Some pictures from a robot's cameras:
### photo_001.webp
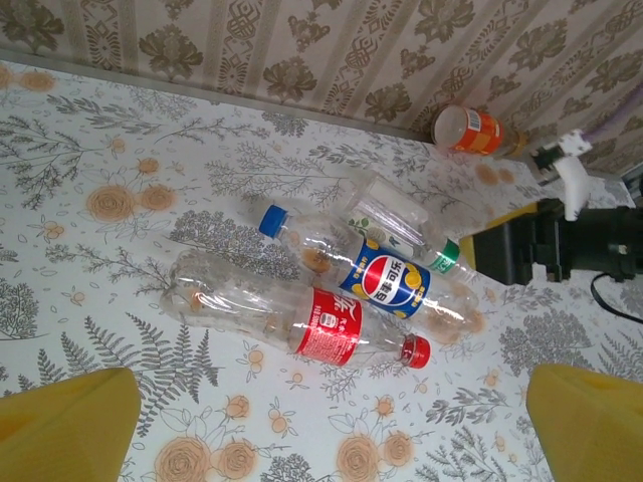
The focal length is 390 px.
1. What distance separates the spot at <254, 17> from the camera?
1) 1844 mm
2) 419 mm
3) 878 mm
2
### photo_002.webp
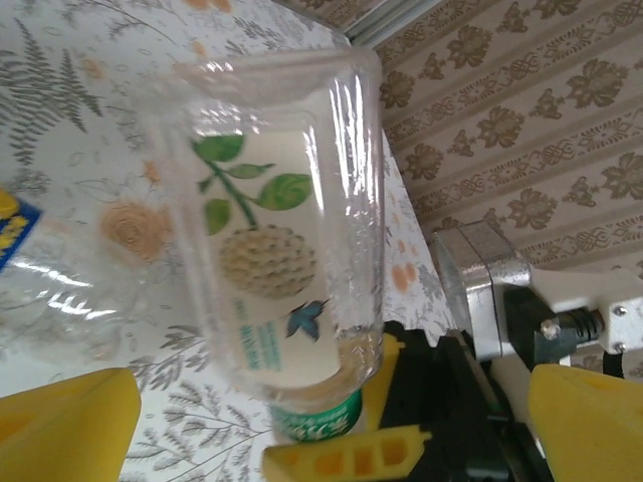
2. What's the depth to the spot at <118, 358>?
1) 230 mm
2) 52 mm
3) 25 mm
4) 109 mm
1
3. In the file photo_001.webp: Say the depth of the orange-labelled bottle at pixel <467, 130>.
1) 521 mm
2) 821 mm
1
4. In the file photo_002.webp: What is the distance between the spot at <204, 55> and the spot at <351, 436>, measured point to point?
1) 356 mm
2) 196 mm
1
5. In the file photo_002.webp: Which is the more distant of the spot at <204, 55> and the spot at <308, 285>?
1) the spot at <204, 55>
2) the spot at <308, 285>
1
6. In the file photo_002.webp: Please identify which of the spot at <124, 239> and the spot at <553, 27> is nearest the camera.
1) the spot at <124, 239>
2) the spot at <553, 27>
1
